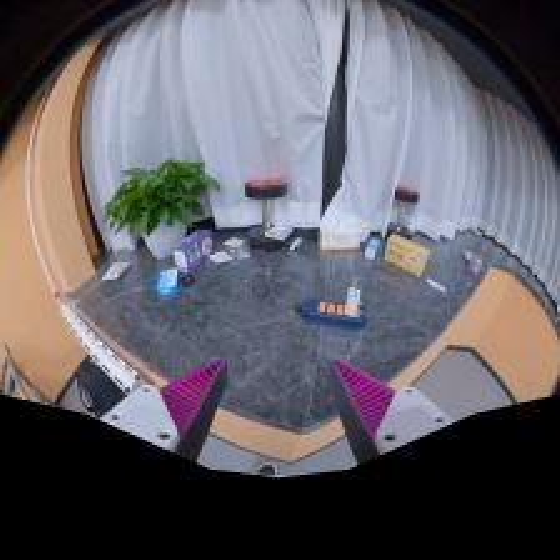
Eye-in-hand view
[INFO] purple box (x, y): [196, 248]
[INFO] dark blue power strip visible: true
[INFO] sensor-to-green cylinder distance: can't see any green cylinder
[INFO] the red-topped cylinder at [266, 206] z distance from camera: 32.9 in
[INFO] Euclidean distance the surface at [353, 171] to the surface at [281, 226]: 15.0 in
